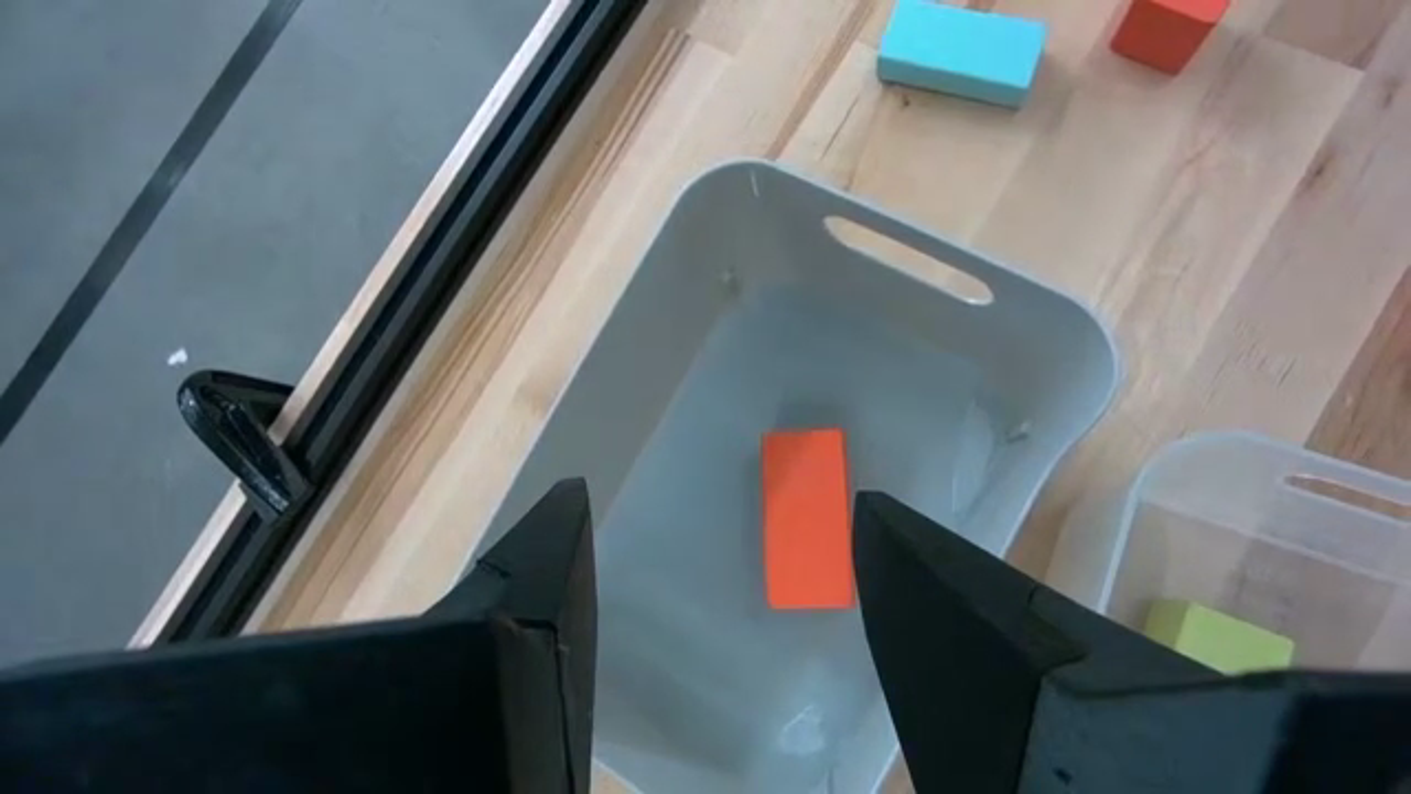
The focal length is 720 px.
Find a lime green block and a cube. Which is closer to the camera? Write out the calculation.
Lime green block: at (1226, 642), depth ≈ 21.8 cm
Cube: at (957, 51), depth ≈ 28.2 cm
Comparison: 21.8 < 28.2
Closer: lime green block
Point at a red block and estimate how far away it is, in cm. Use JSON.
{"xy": [1169, 31], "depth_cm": 26.3}
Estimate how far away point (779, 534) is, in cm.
24.7
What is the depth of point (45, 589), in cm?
142.8
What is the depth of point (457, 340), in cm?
31.8
